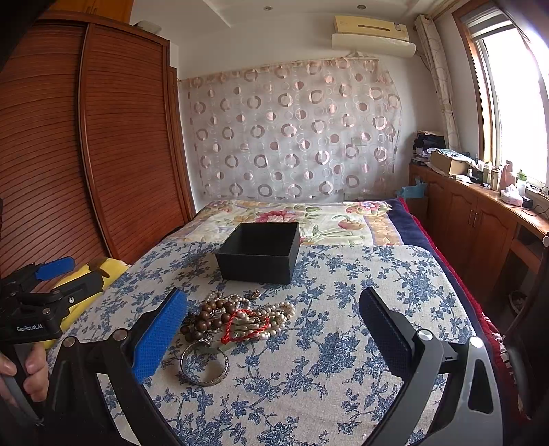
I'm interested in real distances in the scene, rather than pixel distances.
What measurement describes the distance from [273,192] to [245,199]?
0.34 m

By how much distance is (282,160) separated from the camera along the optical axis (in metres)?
2.09

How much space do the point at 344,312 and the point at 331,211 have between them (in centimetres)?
113.8

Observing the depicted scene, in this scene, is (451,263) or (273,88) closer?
(451,263)

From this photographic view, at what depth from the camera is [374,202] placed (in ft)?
4.59

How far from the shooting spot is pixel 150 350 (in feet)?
0.21

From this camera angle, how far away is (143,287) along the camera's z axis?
0.36 meters

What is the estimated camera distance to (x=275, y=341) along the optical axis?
243 millimetres

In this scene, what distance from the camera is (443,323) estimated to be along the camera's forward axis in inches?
8.06

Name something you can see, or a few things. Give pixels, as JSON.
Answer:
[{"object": "black box", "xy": [259, 253]}, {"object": "silver bangle", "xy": [205, 365]}]

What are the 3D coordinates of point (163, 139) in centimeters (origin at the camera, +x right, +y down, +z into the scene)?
(-72.6, -60.5, 116.0)

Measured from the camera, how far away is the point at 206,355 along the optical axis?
22.7 centimetres

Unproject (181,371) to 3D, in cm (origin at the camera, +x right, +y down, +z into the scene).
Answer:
(-11.4, 17.3, 20.0)

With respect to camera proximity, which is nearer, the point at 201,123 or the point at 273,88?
the point at 273,88

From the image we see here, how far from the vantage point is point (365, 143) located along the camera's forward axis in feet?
6.05

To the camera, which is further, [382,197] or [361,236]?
[382,197]

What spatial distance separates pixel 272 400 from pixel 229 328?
0.358 ft

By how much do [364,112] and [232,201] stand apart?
60.73 inches
